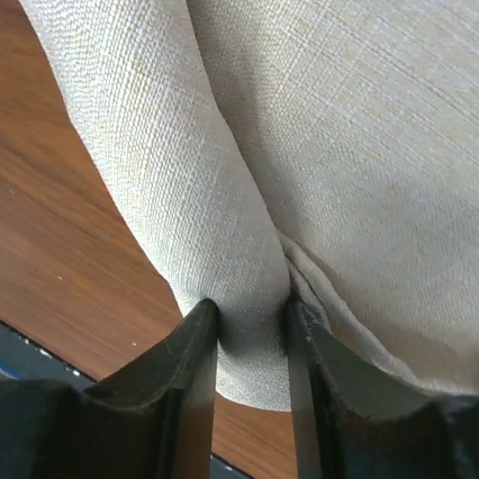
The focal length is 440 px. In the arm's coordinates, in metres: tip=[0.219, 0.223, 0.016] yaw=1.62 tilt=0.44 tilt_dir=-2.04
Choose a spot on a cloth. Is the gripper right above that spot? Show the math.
Cloth: at (381, 147)
Where the gripper would land: (253, 308)
Offset right in the image ≈ 0.032 m
Offset up in the image ≈ 0.060 m
Image right, in the arm's axes = (cos(yaw), sin(yaw)) = (cos(1.62), sin(1.62)) = (-0.049, 0.999)
Image up, in the arm's axes = (-sin(yaw), cos(yaw)) = (-0.999, -0.049)
Move = offset right × image right + offset up × image up = 0.032 × (-0.049, 0.999) + 0.060 × (-0.999, -0.049) = (-0.062, 0.029) m
Goal = tip + move = (0.219, 0.223) + (-0.062, 0.029) = (0.157, 0.252) m
Distance to move = √((-0.062)² + 0.029²) = 0.068 m
Lined up (within 0.02 m)? 0.068 ≥ 0.02, so no
